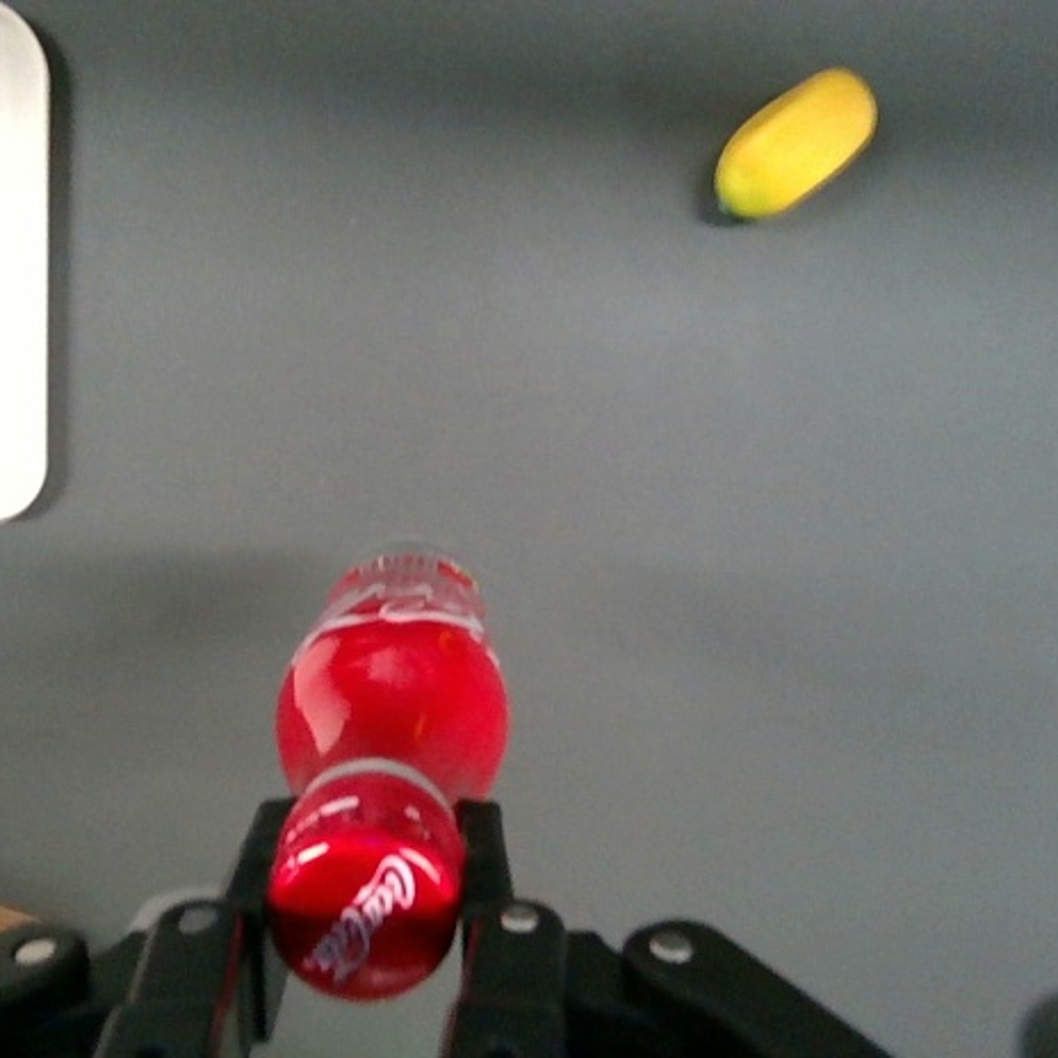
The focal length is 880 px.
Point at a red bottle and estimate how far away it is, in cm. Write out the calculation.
Position in the image: (395, 707)
Edges: (283, 767), (493, 776)
Apparent size = √((493 - 283)² + (776 - 767)²) = 210 px
True size ≈ 4.1 cm
Depth = focal length × true size / apparent size = 880 × 4.1 / 210 = 17.2 cm
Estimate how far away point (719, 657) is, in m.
0.54
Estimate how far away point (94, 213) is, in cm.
46.6
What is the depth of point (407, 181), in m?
0.47
